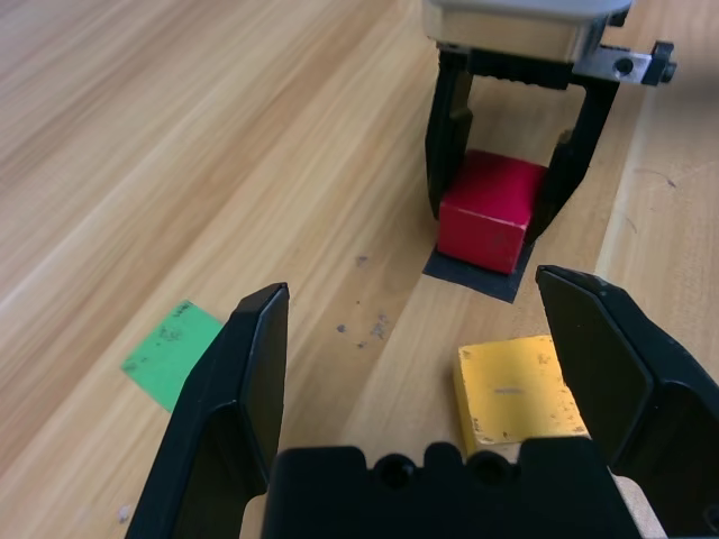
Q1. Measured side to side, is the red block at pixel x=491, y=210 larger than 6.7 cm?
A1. no

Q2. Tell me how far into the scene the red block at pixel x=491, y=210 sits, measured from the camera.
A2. Somewhere near 20.7 cm.

